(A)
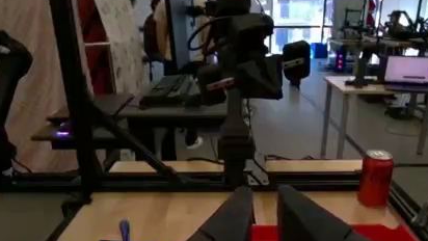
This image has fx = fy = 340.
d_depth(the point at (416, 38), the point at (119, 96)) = 2.2 metres
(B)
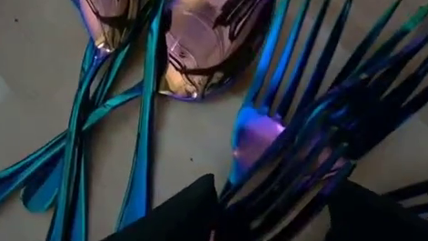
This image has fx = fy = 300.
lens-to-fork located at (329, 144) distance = 0.1 metres
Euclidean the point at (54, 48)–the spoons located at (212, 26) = 0.1 metres
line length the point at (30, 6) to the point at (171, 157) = 0.1 metres
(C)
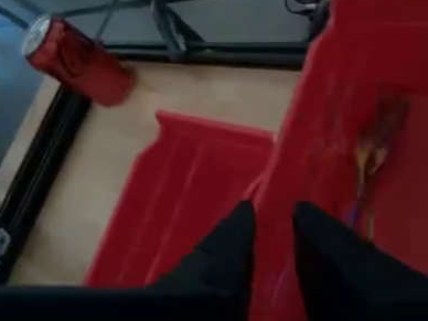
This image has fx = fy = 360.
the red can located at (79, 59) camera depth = 0.4 metres
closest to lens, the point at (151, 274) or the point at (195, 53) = the point at (151, 274)
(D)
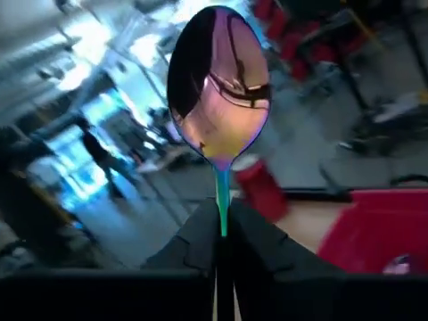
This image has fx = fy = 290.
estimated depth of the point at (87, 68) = 4.1 metres
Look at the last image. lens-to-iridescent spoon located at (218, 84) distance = 0.1 metres
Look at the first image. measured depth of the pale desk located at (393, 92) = 2.3 metres
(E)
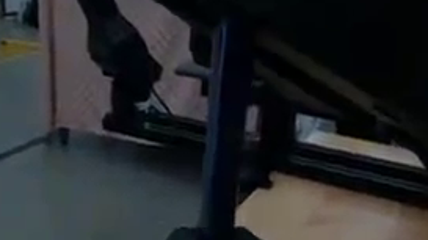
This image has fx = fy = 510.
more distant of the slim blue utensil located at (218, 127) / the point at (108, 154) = the point at (108, 154)
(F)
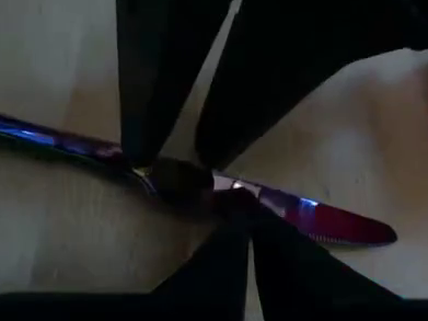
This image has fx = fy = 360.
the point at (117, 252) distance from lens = 0.1 metres
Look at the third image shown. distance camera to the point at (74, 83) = 0.4 metres
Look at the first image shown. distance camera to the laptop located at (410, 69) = 2.4 metres
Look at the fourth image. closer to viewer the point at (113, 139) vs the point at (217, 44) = the point at (217, 44)
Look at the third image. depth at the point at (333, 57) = 0.2 metres
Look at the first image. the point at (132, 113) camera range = 1.2 metres
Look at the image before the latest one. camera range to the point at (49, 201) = 2.1 metres
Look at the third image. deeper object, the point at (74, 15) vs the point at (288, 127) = the point at (74, 15)
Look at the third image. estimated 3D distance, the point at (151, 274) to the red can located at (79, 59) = 0.3 metres
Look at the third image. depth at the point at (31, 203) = 0.5 metres
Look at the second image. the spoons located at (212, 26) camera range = 0.1 metres
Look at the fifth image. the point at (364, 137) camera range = 0.8 metres
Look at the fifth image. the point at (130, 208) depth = 2.1 metres
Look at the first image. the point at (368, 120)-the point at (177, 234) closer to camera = the point at (177, 234)
